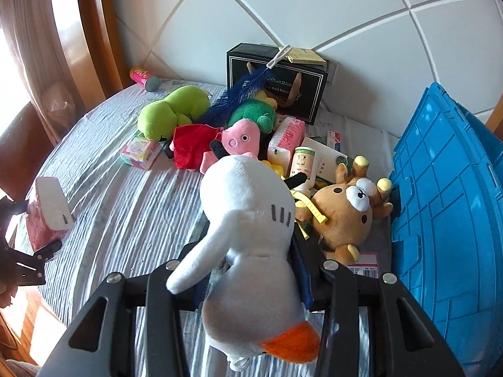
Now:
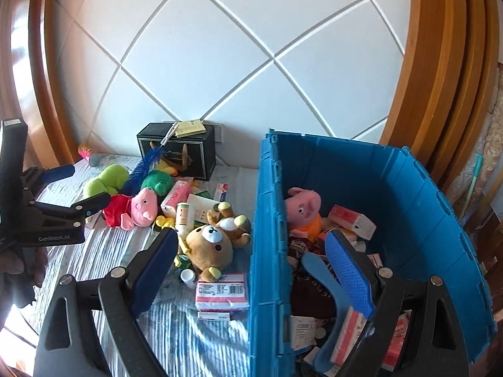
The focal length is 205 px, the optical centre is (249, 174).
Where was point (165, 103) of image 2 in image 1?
[265, 21]
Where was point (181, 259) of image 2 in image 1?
[304, 229]
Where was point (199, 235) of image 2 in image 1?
[343, 199]
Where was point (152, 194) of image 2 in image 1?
[254, 130]
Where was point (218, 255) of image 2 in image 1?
[361, 229]
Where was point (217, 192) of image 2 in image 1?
[330, 142]
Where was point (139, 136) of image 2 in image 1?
[231, 53]
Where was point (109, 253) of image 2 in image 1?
[176, 207]
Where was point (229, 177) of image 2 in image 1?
[336, 126]
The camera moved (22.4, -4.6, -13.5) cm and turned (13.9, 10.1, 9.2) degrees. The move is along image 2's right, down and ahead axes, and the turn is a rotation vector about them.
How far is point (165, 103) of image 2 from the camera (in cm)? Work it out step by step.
Same point in image 1: (265, 21)
Lens distortion: too large to triangulate
Depth by eye ≈ 71.9 cm
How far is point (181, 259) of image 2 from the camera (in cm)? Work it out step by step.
Same point in image 1: (304, 229)
Lens distortion: too large to triangulate
Depth by eye ≈ 44.9 cm
